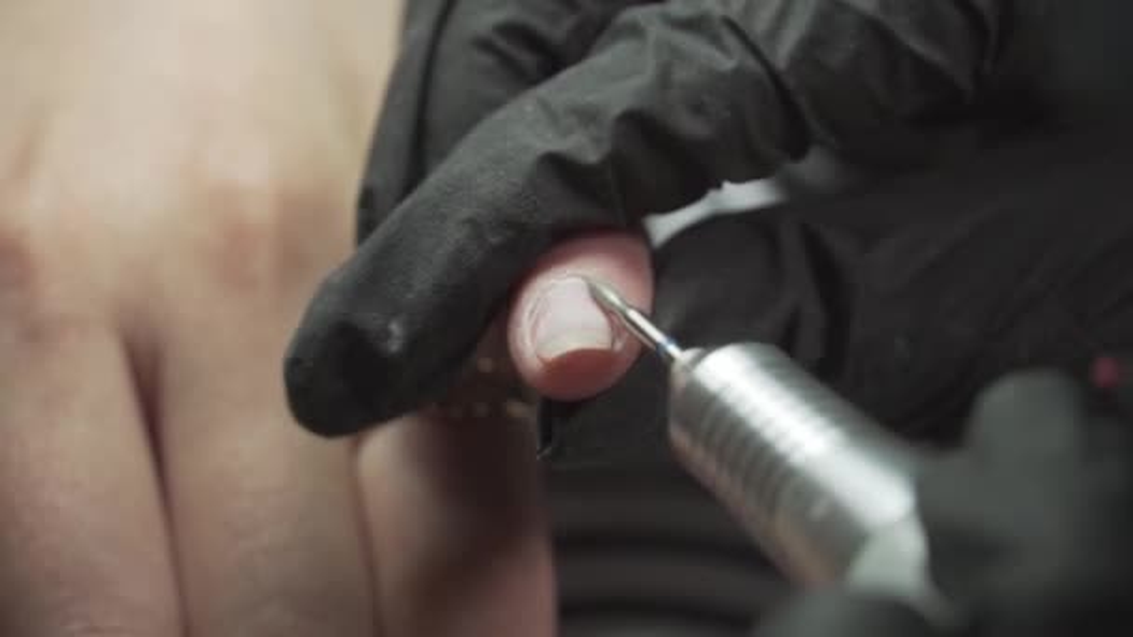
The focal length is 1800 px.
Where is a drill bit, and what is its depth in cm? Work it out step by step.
Location: (636, 321)
Opposite edges: (587, 280), (677, 358)
Size in the image = √((677 - 587)² + (358 - 280)²) = 119 px
Real size ≈ 1.4 cm
Distance from the camera = focal length · real size / size in the image = 1800 · 1.4 / 119 = 21.2 cm
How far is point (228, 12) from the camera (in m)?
0.304
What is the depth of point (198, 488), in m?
0.259
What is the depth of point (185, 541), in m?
0.257
